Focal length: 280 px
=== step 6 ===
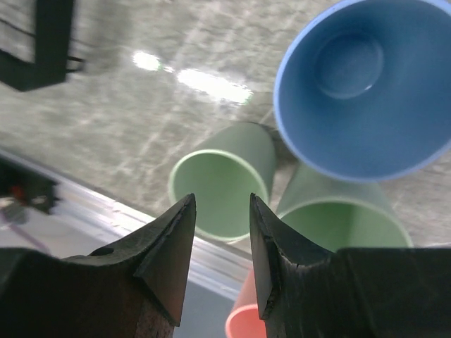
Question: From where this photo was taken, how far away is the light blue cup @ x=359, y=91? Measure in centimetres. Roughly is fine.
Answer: 24 cm

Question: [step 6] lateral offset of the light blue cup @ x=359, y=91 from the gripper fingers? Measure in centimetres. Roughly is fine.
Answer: 12 cm right

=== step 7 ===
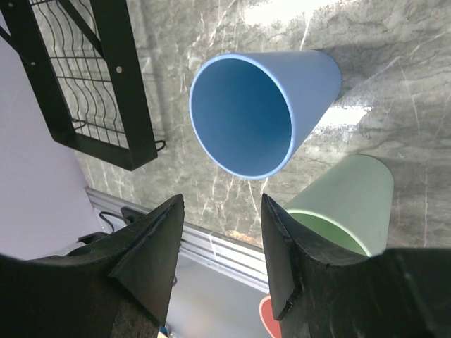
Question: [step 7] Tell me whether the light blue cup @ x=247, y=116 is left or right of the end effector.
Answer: right

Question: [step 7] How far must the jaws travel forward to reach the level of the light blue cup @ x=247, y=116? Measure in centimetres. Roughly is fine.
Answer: 11 cm

